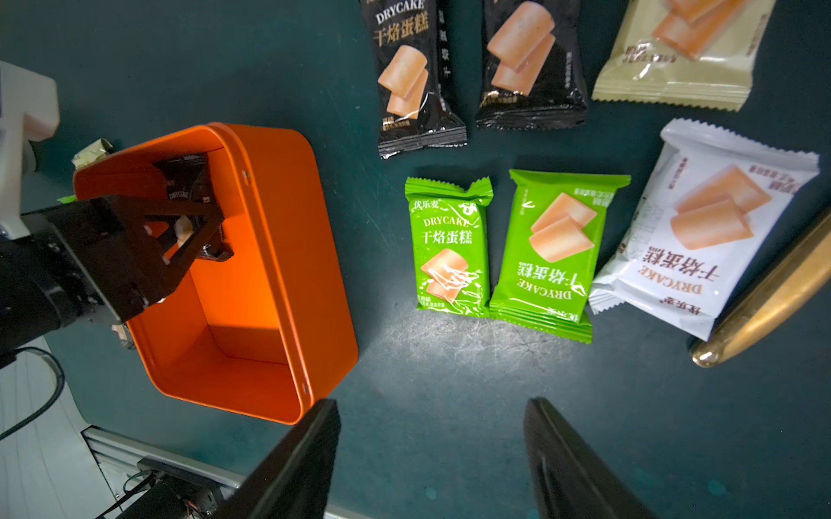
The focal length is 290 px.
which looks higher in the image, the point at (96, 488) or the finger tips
the finger tips
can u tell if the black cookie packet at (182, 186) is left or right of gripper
left
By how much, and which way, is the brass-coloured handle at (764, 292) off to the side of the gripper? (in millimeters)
152 mm right
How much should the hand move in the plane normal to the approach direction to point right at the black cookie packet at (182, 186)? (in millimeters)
204 mm left, 28 mm up
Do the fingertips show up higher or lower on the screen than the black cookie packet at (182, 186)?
lower
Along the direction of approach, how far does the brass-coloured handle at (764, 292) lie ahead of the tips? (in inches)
2.0 in
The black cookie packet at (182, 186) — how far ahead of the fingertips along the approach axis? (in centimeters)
17.6 cm
